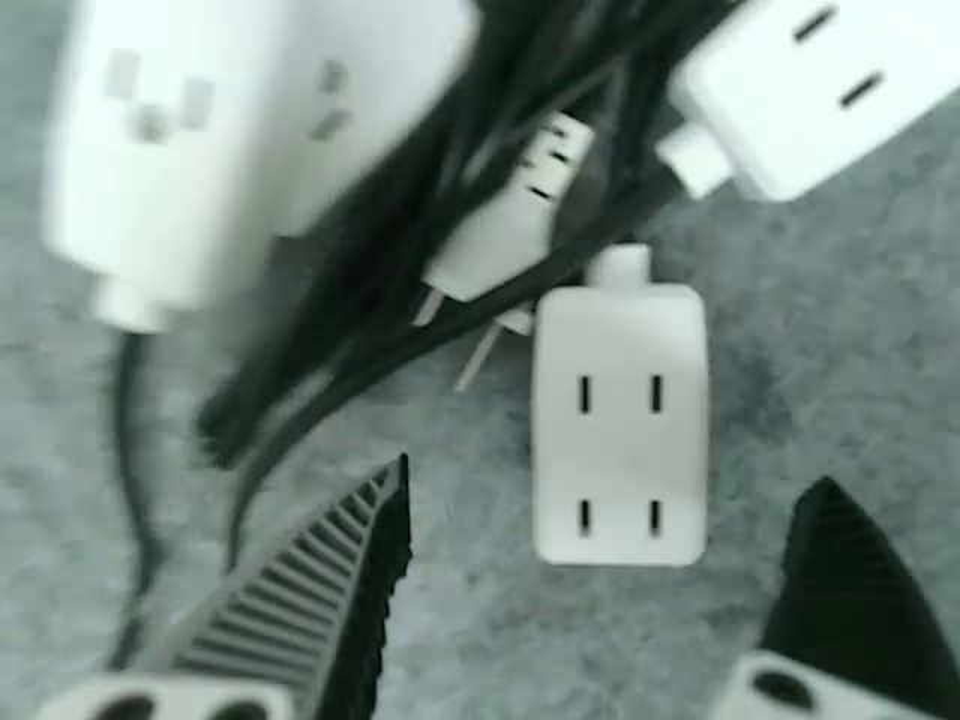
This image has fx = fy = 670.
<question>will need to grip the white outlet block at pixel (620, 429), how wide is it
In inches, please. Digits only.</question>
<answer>1.2</answer>
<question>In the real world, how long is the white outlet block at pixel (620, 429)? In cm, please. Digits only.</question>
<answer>5.9</answer>
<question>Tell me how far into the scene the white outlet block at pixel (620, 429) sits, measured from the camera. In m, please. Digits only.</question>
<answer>0.122</answer>
